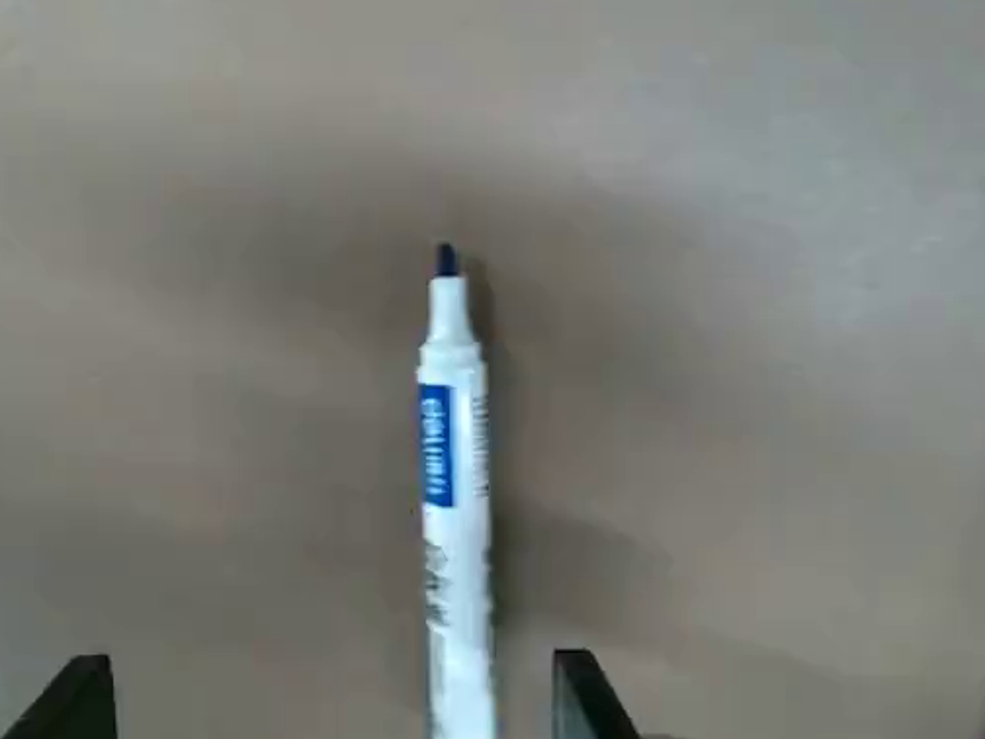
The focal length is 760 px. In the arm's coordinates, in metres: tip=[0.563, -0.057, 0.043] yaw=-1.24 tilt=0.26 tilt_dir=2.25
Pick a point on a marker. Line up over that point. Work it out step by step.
Marker: at (454, 528)
Spot straight below the gripper: (385, 576)
Offset right in the picture ≈ 0.019 m
Offset up in the picture ≈ 0.019 m
Picture right, in the arm's axes = (cos(yaw), sin(yaw)) = (cos(-1.24), sin(-1.24)) = (0.325, -0.946)
Picture up, in the arm's axes = (-sin(yaw), cos(yaw)) = (0.946, 0.325)
Move = offset right · picture right + offset up · picture up = 0.019 · (0.325, -0.946) + 0.019 · (0.946, 0.325) = (0.024, -0.012) m
Target = tip + move = (0.563, -0.057) + (0.024, -0.012) = (0.587, -0.069) m
Distance to move = √(0.024² + (-0.012)²) = 0.027 m
Lined up before the move (within 0.02 m)? 0.027 ≥ 0.02, so no
